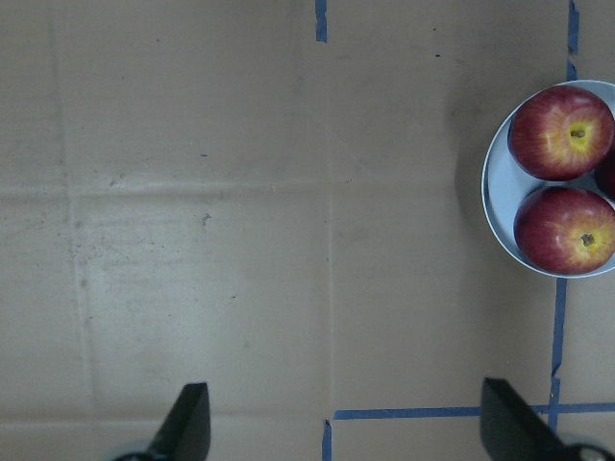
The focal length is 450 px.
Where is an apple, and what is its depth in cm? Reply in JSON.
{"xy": [562, 129], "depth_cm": 35.9}
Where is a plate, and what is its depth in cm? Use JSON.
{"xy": [506, 184], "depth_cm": 42.8}
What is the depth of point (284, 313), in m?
0.45
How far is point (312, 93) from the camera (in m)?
0.42
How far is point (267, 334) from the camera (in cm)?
45.5
